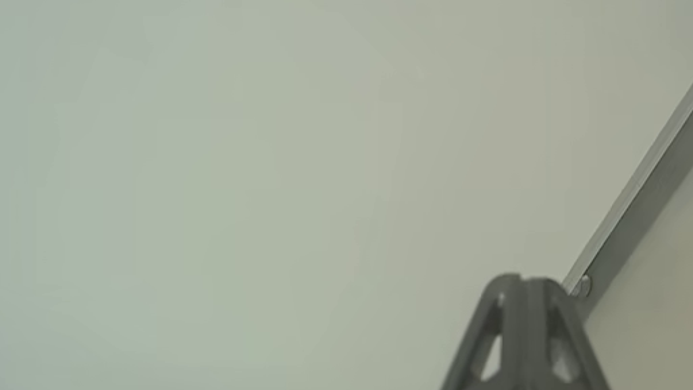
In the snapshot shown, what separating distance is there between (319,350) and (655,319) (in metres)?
0.43

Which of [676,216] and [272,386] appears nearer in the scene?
[676,216]

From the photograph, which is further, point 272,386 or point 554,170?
point 272,386

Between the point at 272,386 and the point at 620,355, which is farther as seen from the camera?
the point at 272,386

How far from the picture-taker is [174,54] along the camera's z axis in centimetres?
70.5

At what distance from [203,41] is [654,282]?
56.9 centimetres

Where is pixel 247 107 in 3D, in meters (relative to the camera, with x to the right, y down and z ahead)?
(-0.096, -0.089, 0.728)

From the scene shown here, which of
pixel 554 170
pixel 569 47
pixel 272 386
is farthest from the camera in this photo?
pixel 272 386

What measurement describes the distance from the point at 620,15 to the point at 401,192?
0.31 meters

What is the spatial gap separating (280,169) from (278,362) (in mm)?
284

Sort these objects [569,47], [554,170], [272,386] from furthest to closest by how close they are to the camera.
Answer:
[272,386] > [554,170] > [569,47]

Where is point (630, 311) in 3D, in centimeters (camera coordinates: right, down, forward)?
(35.4, 14.6, 77.9)

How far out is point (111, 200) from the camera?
0.79m

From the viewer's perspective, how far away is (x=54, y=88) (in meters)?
0.72

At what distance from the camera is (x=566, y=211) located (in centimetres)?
77.2

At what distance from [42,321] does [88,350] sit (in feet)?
0.21

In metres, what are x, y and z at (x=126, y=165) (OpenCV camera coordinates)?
(-0.223, -0.029, 0.766)

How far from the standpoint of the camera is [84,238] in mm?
811

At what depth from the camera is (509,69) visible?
0.69 m

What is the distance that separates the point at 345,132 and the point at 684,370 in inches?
17.73

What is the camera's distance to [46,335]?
2.889 ft

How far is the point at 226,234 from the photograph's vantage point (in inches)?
31.78

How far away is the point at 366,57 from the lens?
27.40 inches
